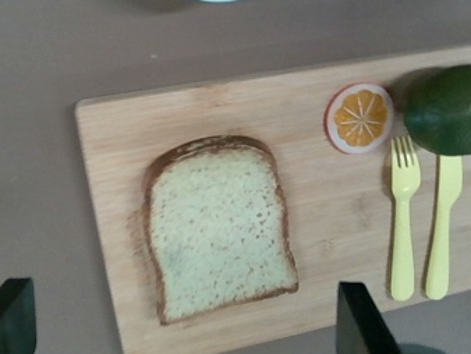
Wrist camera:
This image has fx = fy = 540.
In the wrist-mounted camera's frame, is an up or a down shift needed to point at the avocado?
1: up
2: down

1

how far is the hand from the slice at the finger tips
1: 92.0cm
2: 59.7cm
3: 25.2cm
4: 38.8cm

3

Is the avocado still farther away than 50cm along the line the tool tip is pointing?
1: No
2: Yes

1

